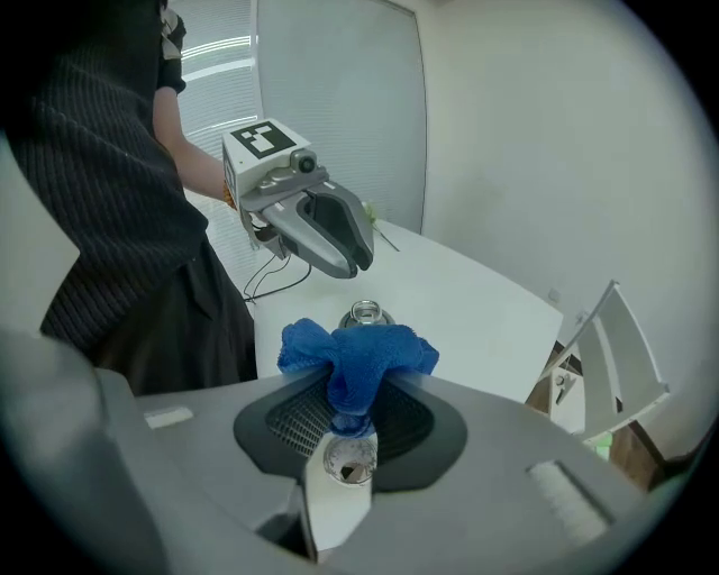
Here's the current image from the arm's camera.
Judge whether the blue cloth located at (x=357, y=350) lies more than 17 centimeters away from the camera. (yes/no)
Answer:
no
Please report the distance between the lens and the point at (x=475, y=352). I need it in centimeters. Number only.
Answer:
23.8
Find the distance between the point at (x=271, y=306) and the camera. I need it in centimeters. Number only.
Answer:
36.2
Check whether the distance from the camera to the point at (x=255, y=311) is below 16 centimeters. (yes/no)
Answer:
no
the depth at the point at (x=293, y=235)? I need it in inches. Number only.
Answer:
4.8
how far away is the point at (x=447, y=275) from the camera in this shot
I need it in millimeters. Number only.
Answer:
402
